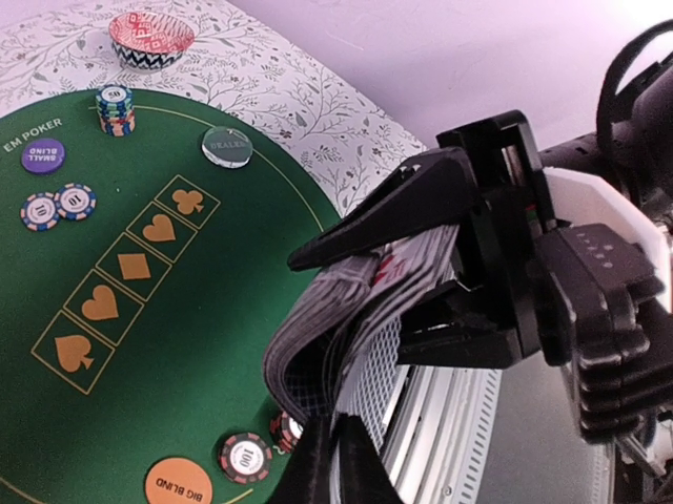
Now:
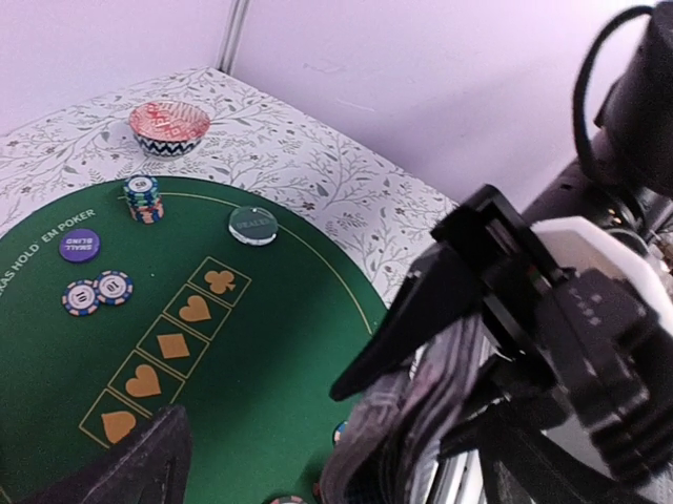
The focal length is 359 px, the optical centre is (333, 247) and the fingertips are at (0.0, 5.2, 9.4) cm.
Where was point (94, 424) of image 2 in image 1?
[46, 349]
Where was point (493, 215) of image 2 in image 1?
[512, 141]
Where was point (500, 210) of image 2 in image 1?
[521, 138]
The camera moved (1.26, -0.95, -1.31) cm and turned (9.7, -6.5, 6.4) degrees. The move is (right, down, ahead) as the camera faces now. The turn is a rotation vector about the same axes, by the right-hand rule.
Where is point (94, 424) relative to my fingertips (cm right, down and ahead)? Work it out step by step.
Same point in image 1: (46, 349)
Lens distortion: too large to triangulate
Depth by eye ≈ 21.7 cm
Right of the camera ≈ -19.0 cm
Down from the camera ≈ 14.1 cm
From the fingertips = (right, down, depth) - fingertips = (-19.0, 14.1, 21.7) - (0.0, 5.2, 9.4) = (-19.0, 8.9, 12.3) cm
If I closed now, would that point be between the fingertips? no
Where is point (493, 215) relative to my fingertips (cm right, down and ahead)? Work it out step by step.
Same point in image 1: (512, 141)
Lens distortion: too large to triangulate
Depth by eye ≈ 12.2 cm
Right of the camera ≈ 5.9 cm
Down from the camera ≈ -1.2 cm
From the fingertips = (right, down, depth) - fingertips = (5.9, -1.2, 12.2) - (0.0, 5.2, 9.4) = (5.9, -6.4, 2.8) cm
If I closed now, would that point be between the fingertips? no
